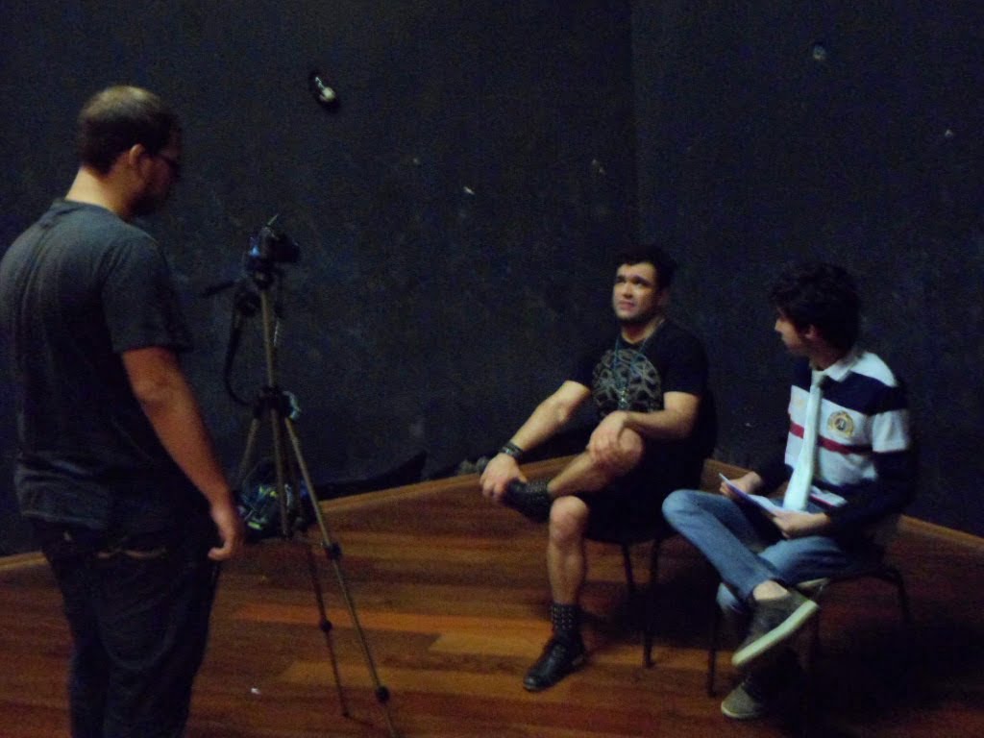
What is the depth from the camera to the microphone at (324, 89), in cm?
480.3
